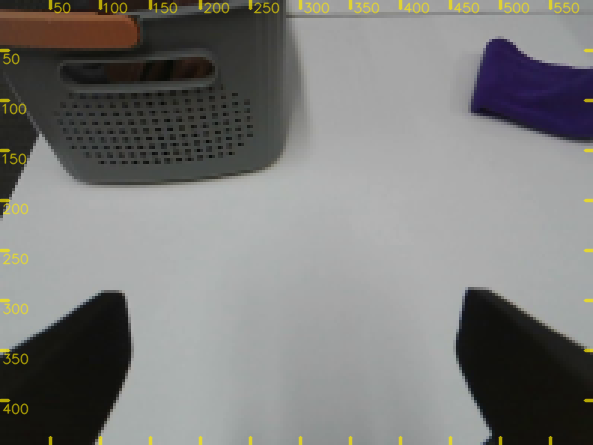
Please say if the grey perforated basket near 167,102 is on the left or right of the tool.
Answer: Looks like left.
